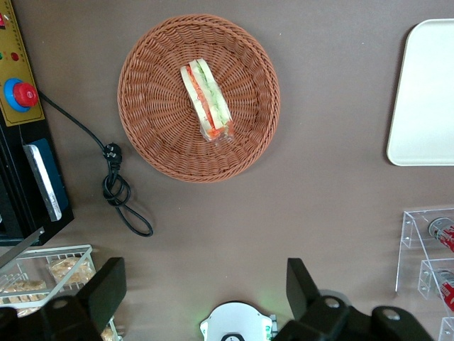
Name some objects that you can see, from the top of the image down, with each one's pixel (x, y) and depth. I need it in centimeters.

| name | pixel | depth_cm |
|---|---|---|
| wrapped sandwich | [213, 112] | 44.5 |
| round wicker basket | [157, 116] | 54.7 |
| white tray | [422, 131] | 54.3 |
| coiled black cable | [116, 190] | 61.4 |
| clear acrylic rack | [421, 255] | 64.0 |
| white wire basket | [33, 265] | 68.8 |
| packaged bread | [58, 268] | 65.6 |
| packaged bread | [20, 285] | 59.6 |

